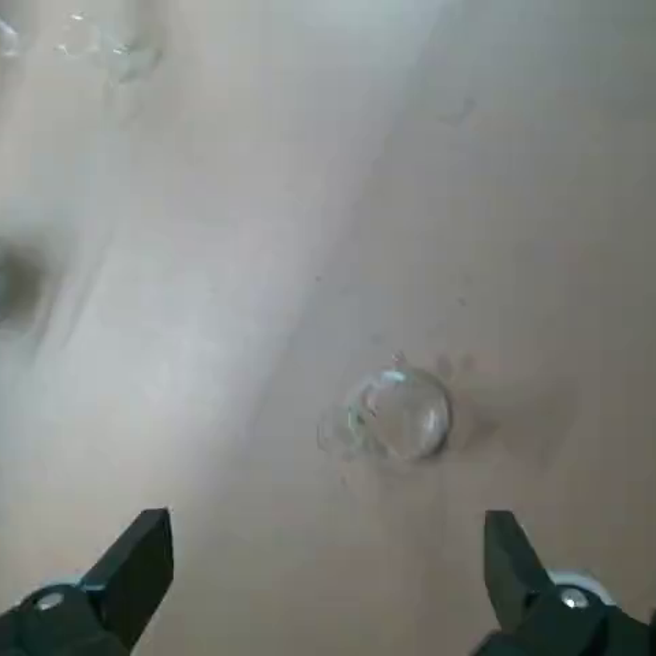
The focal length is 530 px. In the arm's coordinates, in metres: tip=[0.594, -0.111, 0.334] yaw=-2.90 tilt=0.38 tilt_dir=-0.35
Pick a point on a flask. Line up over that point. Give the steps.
Flask: pixel (397, 413)
Going straight down, the gripper lands at: (472, 424)
Gap right in the picture ≈ -0.069 m
Gap up in the picture ≈ 0.009 m
Picture right, in the arm's axes = (cos(yaw), sin(yaw)) = (cos(-2.90), sin(-2.90)) = (-0.971, -0.239)
Picture up, in the arm's axes = (-sin(yaw), cos(yaw)) = (0.239, -0.971)
Move = gap right × picture right + gap up × picture up = -0.069 × (-0.971, -0.239) + 0.009 × (0.239, -0.971) = (0.069, 0.008) m
New position = tip + move = (0.594, -0.111) + (0.069, 0.008) = (0.663, -0.103) m
Distance to move = √(0.069² + 0.008²) = 0.069 m
Lined up before the move (within 0.02 m)? 0.069 ≥ 0.02, so no
